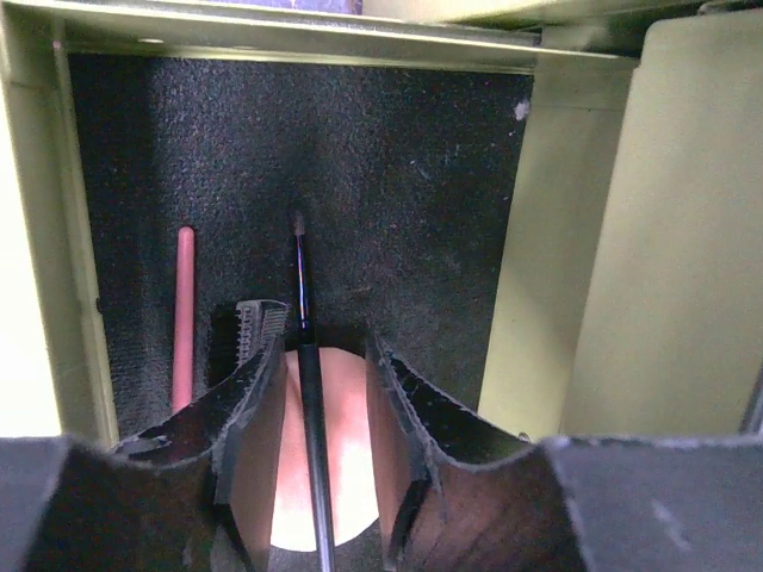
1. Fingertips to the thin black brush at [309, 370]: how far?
9 mm.
